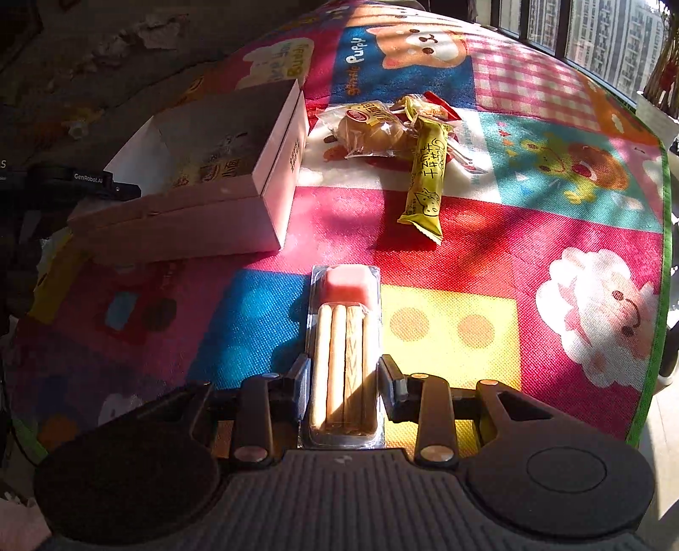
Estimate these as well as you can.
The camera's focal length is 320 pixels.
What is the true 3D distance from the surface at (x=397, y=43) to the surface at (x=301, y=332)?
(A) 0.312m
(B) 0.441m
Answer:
B
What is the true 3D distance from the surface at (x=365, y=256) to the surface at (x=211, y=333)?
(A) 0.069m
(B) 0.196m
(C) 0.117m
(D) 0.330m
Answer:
C
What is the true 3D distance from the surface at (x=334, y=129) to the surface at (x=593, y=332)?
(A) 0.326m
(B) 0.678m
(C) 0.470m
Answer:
A
